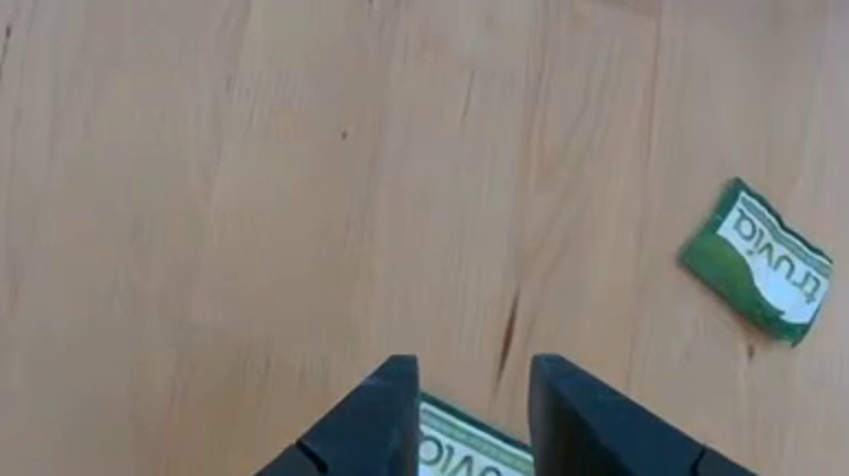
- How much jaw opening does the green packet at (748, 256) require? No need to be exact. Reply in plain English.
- 5 centimeters
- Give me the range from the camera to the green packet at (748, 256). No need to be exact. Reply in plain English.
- 25 centimeters.
